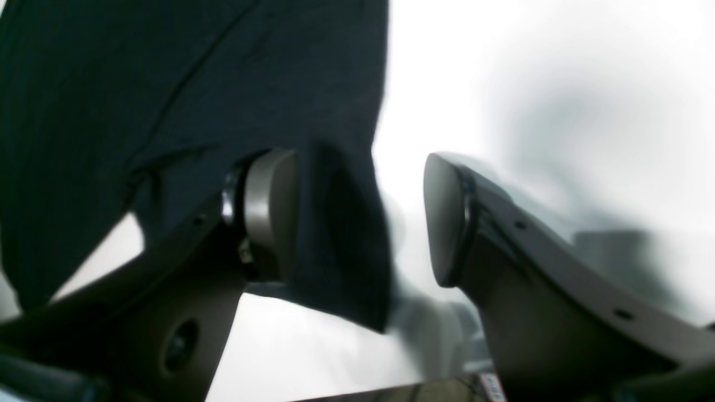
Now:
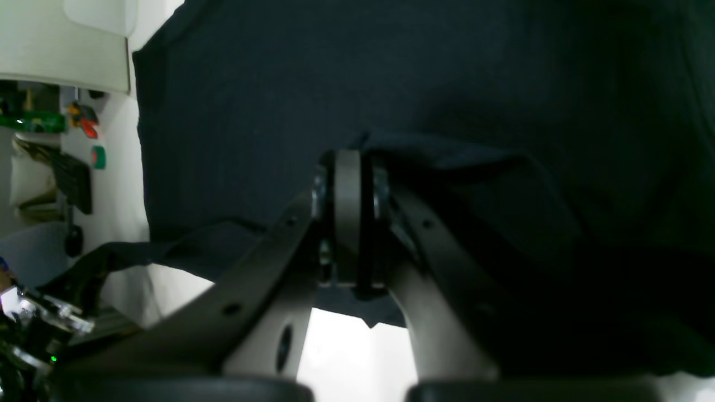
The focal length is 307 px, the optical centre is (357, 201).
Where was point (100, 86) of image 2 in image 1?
out of view
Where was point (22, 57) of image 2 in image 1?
out of view
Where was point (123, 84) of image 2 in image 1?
out of view
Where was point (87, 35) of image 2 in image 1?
out of view
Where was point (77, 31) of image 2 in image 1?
out of view
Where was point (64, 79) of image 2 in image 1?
out of view
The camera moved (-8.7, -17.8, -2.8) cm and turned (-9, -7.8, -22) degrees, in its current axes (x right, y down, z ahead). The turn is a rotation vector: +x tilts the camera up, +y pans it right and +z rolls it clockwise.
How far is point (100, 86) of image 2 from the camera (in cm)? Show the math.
In image 1: out of view, so can't triangulate
Depth by eye ~ 56.9 cm
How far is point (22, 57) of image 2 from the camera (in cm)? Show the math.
In image 1: out of view, so can't triangulate
Depth by eye ~ 49.3 cm
